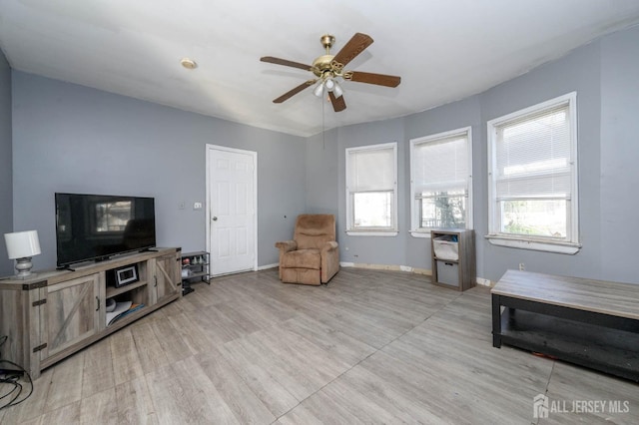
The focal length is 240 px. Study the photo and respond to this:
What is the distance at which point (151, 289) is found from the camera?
260cm

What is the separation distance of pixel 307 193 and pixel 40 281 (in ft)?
13.0

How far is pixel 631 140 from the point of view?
6.86ft

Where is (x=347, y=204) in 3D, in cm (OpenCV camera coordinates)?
(54, -16, 448)

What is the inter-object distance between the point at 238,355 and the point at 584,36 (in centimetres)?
417

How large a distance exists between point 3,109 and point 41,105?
39cm

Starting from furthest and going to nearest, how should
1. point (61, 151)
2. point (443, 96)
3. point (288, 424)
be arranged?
point (443, 96)
point (61, 151)
point (288, 424)

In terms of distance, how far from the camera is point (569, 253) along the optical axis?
2.46 m

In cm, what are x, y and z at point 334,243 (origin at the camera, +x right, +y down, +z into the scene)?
(25, 51, 378)

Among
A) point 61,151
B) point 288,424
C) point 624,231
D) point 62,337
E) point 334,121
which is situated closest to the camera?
point 288,424

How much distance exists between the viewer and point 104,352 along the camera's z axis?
1899mm

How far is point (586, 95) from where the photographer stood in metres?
2.32

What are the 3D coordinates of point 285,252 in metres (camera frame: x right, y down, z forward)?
(-0.53, 0.62, 3.61)

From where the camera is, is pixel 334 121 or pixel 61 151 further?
pixel 334 121

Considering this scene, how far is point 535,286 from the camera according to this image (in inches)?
75.5

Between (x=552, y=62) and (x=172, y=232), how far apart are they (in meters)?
5.16

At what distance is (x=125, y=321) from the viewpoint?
2.27 meters

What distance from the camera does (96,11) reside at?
179cm

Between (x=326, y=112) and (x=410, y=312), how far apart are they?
3102 millimetres

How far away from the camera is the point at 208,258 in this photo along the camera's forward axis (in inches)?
145

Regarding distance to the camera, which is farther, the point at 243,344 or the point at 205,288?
the point at 205,288

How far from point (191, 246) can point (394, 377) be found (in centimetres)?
329
